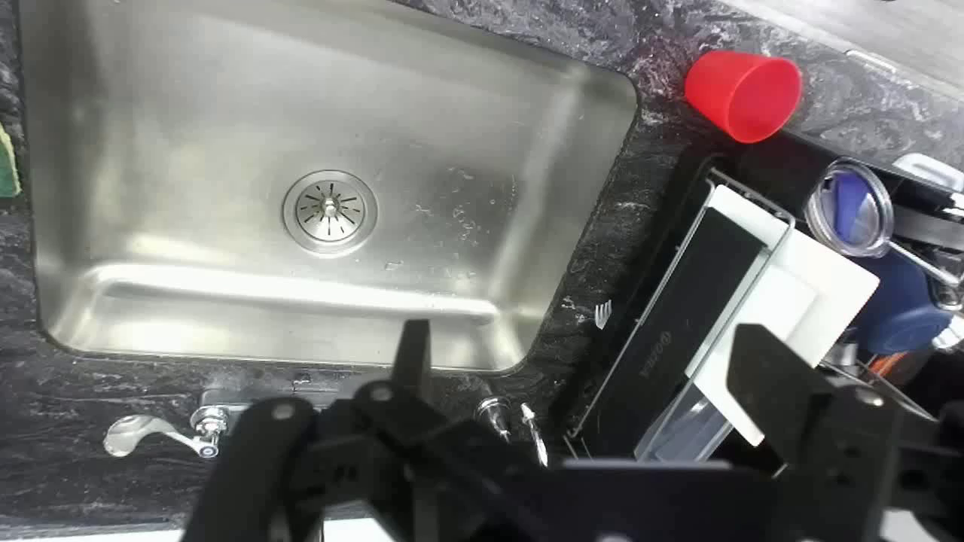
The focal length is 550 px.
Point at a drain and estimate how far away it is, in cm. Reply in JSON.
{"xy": [329, 209], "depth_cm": 70.2}
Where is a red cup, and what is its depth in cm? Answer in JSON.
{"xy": [744, 87], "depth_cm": 53.3}
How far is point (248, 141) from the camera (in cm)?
63.0
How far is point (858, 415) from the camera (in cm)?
10.9
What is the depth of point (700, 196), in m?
0.590
